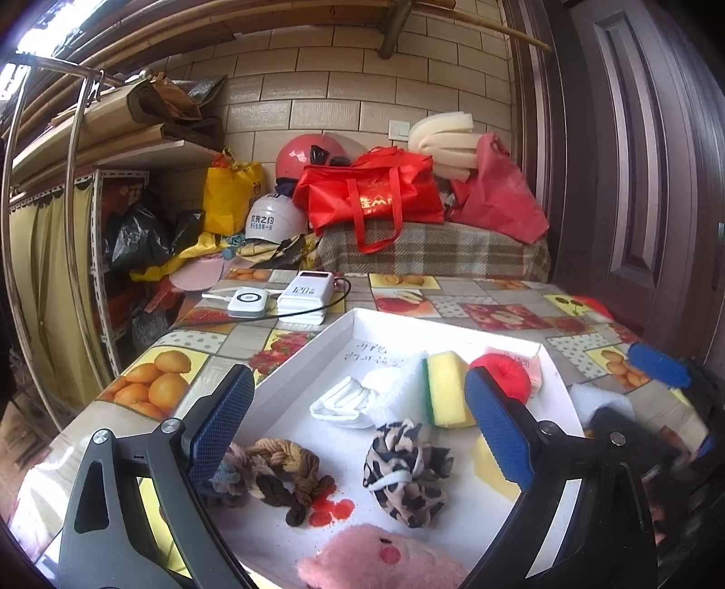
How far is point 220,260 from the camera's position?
0.74m

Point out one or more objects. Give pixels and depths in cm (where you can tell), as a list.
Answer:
- white tray [317, 345]: 27.3 cm
- pink plush [385, 559]
- leopard scrunchie [405, 471]: 12.1 cm
- white mask [347, 403]: 19.7 cm

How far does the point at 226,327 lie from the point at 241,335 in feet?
0.10

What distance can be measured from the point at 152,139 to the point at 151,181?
46.2 cm

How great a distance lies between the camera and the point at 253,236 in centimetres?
80.9

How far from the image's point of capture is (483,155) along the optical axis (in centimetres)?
68.0

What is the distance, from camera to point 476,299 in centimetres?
54.1

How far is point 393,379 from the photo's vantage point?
0.20 metres

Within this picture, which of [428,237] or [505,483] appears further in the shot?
[428,237]

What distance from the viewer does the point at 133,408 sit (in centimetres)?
17.6

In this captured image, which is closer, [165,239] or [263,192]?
[165,239]

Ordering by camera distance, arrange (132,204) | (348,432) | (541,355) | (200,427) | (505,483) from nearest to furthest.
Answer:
(200,427) → (505,483) → (348,432) → (541,355) → (132,204)

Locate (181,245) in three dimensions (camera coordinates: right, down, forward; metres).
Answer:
(-0.559, -0.163, 0.743)

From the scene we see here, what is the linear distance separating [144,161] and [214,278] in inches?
19.06

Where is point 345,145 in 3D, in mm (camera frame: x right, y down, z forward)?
(-43, -511, 843)

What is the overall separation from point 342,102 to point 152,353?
1057 mm

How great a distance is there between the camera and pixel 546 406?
21.5 cm

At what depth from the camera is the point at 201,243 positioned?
2.506 feet
